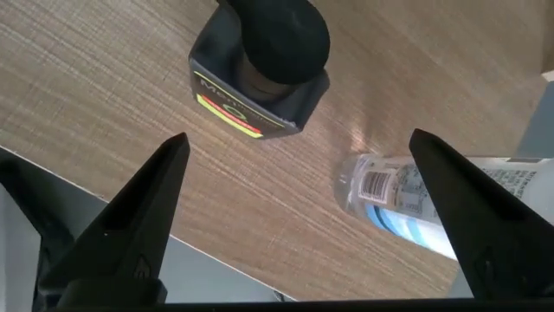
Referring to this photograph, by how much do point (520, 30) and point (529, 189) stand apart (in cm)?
28.8

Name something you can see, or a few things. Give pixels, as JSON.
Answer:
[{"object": "clear water bottle", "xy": [400, 195]}]

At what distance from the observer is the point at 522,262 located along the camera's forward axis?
6.9 centimetres

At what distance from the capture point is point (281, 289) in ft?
0.79

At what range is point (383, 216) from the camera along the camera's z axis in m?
0.18

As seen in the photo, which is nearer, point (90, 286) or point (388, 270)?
point (90, 286)

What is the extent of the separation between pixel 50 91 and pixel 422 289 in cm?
36.3

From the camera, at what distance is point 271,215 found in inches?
9.36

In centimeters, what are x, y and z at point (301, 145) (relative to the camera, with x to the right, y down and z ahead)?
(2.1, -0.8, 24.3)

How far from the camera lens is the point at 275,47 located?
9.4cm

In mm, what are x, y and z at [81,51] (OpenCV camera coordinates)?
(-138, -72, 198)

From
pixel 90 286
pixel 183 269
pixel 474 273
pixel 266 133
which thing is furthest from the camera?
pixel 183 269

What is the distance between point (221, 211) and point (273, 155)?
2.45 inches

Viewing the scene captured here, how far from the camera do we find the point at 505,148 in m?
0.31

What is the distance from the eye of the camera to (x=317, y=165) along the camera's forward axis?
0.25 metres

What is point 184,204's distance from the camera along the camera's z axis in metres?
0.22

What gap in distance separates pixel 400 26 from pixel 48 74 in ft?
0.95

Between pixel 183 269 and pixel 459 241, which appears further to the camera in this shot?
pixel 183 269
